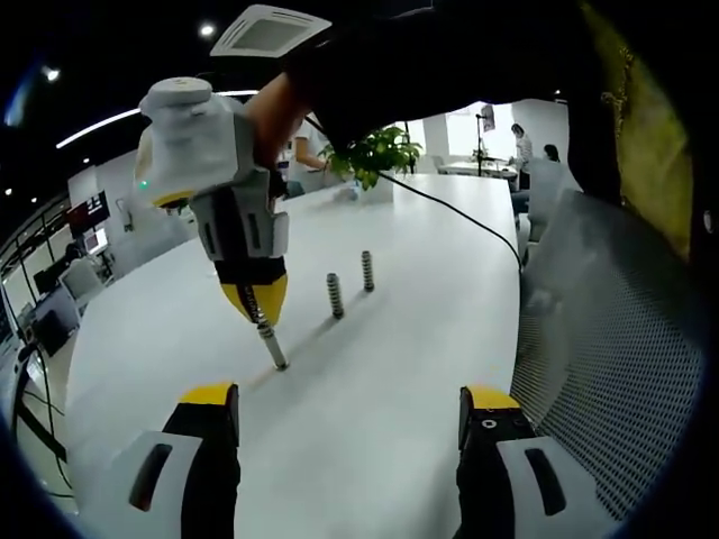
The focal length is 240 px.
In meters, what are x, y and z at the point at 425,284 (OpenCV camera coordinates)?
(0.106, 0.009, 0.340)

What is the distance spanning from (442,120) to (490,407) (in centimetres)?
520.6

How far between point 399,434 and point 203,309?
36.4 centimetres

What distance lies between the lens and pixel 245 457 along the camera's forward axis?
0.140 meters

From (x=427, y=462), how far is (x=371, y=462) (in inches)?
1.63

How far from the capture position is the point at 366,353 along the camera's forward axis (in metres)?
0.239

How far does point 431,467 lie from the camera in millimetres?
124

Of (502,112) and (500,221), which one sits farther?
(502,112)

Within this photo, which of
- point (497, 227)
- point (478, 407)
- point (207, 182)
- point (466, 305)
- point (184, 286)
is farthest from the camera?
point (497, 227)

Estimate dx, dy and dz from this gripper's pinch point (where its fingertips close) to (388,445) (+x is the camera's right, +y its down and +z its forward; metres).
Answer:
(0.023, 0.068, 0.032)

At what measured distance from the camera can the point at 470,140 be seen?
3774mm

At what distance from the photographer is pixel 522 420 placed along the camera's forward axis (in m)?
0.063

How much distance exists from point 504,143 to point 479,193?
3642 mm

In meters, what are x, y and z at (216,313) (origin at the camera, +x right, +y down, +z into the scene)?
(-0.223, 0.057, 0.338)

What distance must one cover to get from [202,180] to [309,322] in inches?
8.81

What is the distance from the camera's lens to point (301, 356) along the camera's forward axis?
0.801 ft

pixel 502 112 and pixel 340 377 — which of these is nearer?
pixel 340 377

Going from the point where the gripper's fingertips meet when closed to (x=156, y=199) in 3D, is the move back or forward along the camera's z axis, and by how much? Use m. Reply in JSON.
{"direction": "back", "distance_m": 0.024}

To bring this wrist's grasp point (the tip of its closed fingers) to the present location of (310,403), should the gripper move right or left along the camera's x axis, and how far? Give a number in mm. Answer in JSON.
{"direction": "left", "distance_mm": 42}

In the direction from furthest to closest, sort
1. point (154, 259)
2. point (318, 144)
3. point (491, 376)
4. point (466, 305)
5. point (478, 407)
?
1. point (318, 144)
2. point (154, 259)
3. point (466, 305)
4. point (491, 376)
5. point (478, 407)

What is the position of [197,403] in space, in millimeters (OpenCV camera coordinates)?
(-68, 54, 76)

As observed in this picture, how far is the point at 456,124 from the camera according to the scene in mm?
3699

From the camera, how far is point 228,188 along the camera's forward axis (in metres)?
0.147

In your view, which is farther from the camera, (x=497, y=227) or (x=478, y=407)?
(x=497, y=227)

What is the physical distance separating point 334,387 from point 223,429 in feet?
0.493

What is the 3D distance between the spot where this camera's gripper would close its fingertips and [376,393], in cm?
9.1

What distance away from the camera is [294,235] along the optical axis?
0.647 meters
